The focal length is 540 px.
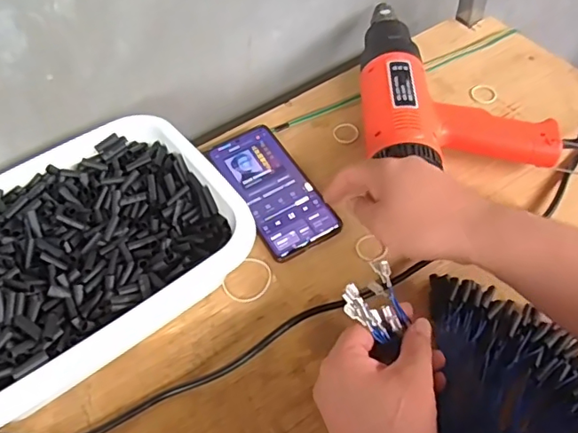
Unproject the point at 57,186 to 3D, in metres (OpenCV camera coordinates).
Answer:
(-0.216, -0.028, 0.494)

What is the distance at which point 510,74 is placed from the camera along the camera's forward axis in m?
0.661

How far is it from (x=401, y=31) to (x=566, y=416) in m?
0.417

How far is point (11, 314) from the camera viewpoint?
0.407 metres

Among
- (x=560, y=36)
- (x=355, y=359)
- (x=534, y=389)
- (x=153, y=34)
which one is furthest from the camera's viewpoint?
(x=560, y=36)

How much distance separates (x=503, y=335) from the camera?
0.451m

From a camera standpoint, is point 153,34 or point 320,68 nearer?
point 153,34

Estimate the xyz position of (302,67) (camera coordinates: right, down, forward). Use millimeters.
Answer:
(18, -201, 719)

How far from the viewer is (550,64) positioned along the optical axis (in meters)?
0.665

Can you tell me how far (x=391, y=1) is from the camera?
0.745m

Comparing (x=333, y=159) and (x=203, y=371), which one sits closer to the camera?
(x=203, y=371)

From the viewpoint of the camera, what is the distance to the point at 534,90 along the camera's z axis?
0.638 metres

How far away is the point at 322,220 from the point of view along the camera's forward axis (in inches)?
21.10

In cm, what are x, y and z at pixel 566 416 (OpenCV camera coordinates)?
(20.9, 15.0, 41.8)

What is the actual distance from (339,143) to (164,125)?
199mm

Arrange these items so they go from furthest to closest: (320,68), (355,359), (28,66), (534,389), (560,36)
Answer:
(560,36) → (320,68) → (28,66) → (534,389) → (355,359)

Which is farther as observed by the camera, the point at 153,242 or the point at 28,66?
the point at 28,66

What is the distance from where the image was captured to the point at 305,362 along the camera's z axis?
0.462m

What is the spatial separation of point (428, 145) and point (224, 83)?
11.16 inches

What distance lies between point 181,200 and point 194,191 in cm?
1.5

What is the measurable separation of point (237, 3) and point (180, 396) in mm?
420

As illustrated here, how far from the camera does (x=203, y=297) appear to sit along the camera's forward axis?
50.3cm

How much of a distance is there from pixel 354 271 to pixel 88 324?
0.240m
